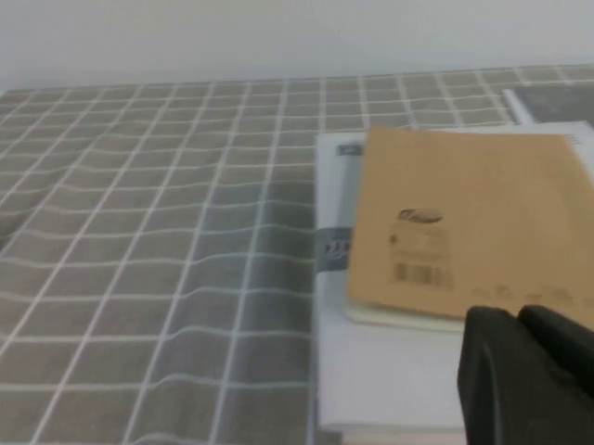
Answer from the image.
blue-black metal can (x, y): blue-black metal can not found
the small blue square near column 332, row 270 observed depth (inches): can't see any small blue square
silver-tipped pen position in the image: not in this picture
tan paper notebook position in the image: column 468, row 218
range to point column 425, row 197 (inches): 13.6
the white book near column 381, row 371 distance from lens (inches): 9.7
